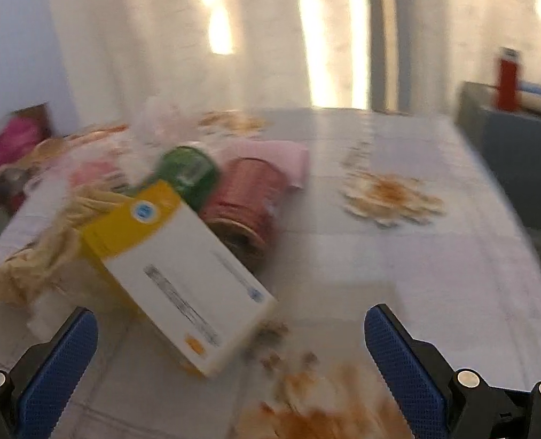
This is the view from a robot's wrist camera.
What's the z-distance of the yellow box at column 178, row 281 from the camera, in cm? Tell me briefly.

The yellow box at column 178, row 281 sits about 17.6 centimetres away.

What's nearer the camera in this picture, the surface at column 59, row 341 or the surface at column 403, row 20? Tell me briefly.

It's the surface at column 59, row 341.

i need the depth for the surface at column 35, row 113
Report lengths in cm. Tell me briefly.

Approximately 102.5 centimetres.

